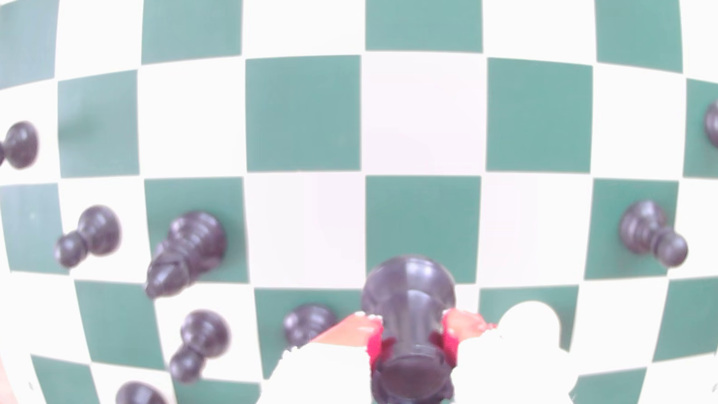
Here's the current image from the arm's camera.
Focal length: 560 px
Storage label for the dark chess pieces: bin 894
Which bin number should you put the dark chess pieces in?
The dark chess pieces should go in bin 894.
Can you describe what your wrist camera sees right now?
I'm looking down at a green and white checkered board with several dark chess pieces on it, most of them toward the left and bottom. My gripper, with reddish tips and white parts, is at a larger dark piece near the bottom of the view.
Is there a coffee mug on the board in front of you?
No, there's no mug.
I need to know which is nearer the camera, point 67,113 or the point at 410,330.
The point at 410,330
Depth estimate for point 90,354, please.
193 mm
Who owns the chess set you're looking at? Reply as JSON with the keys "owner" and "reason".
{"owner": null, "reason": "I can't tell who owns the chess set from a photo."}
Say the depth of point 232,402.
194 mm
